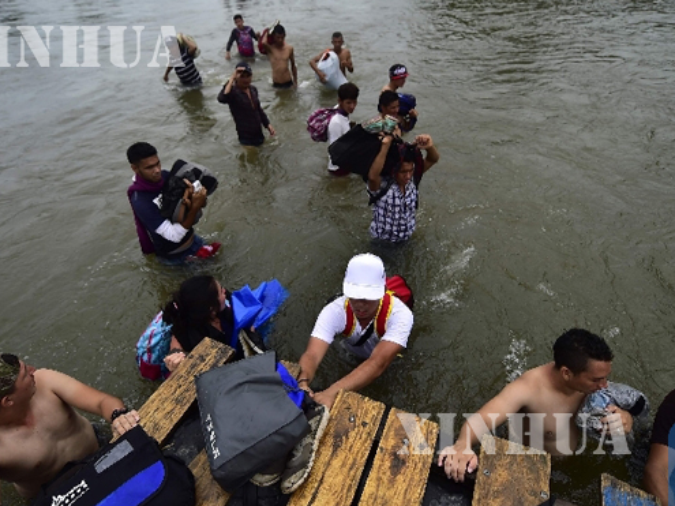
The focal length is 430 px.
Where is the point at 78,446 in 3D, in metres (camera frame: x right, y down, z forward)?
(-1.72, 1.28, 2.85)

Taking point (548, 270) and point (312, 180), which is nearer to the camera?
point (548, 270)

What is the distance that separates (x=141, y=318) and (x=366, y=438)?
3.32 metres

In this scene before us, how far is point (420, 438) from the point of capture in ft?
7.50

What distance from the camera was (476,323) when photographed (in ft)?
14.3

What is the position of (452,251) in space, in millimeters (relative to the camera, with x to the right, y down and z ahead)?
(1372, -25, 5290)

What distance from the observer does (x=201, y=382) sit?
7.06ft

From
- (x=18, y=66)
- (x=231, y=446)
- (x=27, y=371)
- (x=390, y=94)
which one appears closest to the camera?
(x=231, y=446)

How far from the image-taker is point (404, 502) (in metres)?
2.03

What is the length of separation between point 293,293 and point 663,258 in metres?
4.13

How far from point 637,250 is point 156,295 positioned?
556 cm

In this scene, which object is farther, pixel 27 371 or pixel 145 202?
pixel 145 202

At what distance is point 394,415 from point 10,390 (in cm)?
209

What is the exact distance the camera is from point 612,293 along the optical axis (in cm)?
460

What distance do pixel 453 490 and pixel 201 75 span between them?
39.8 feet

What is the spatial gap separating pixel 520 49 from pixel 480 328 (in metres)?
10.8

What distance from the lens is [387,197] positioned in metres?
4.46

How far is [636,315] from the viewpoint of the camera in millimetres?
4348

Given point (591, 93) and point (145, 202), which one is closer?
point (145, 202)

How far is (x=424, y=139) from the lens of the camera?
13.5 feet

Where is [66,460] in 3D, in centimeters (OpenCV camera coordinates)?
(-174, 133, 276)

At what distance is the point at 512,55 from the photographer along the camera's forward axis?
1185cm

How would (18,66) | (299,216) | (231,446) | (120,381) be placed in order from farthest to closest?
(18,66) > (299,216) > (120,381) > (231,446)
